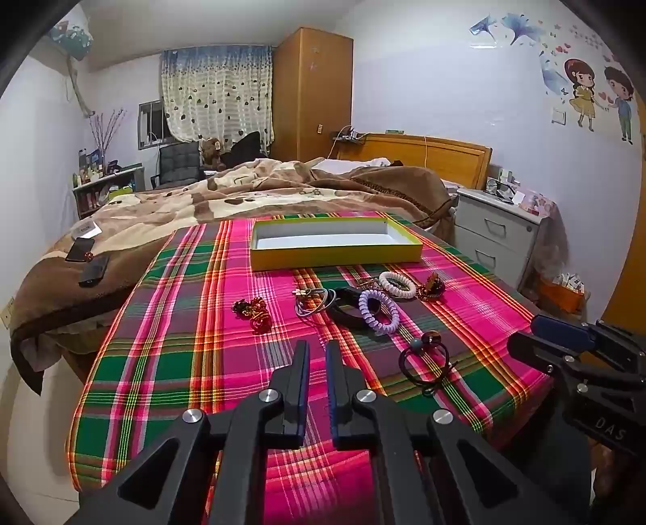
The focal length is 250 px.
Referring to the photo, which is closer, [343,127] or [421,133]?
[421,133]

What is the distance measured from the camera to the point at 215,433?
0.204 feet

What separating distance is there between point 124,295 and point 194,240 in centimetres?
23.4

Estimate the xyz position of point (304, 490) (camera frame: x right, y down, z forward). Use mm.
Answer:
(-10, 129, 114)

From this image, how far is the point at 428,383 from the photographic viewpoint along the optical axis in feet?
0.613

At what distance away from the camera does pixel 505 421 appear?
0.151 m

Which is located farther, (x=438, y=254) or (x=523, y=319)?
(x=438, y=254)

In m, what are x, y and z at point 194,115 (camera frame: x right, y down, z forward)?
(-1.344, -1.780, 1.943)

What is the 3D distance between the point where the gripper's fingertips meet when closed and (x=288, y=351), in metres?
0.104

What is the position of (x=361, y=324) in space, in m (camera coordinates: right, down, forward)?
(0.042, 0.043, 0.250)

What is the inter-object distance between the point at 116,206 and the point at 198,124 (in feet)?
5.567

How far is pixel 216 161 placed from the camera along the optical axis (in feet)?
7.173

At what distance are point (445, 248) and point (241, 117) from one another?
2.743 m

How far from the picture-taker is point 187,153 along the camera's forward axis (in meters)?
2.055

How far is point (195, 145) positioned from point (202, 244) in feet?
7.766

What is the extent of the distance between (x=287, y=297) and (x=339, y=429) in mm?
238

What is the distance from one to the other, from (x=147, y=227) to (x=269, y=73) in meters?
2.533

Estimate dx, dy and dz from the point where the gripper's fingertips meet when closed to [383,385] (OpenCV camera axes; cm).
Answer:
(5.3, 5.2, 6.1)

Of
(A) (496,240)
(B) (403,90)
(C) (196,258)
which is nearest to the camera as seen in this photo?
(C) (196,258)

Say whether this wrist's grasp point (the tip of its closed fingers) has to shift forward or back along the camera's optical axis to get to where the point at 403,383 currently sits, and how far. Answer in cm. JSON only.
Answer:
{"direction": "forward", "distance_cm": 6.3}

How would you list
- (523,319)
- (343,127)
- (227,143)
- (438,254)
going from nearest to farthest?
(523,319), (438,254), (343,127), (227,143)

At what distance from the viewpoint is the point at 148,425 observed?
0.134 meters

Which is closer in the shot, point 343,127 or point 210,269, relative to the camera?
point 210,269

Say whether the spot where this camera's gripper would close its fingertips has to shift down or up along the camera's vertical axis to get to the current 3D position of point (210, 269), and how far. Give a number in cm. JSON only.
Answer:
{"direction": "up", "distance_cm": 5.4}

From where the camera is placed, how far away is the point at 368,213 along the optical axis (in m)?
0.656

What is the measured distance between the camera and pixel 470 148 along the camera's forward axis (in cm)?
109.0

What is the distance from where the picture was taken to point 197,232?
0.504 m
